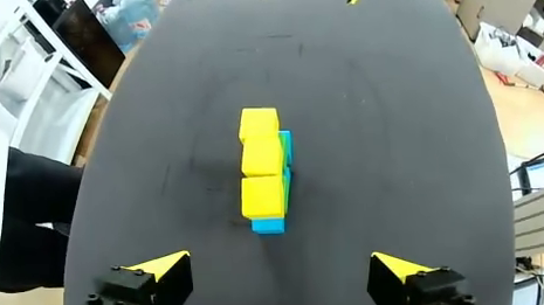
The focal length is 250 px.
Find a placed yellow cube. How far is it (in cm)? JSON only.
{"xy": [261, 154], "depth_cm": 20.5}
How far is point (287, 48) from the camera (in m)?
0.363
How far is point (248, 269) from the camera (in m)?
0.254
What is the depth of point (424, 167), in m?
0.273
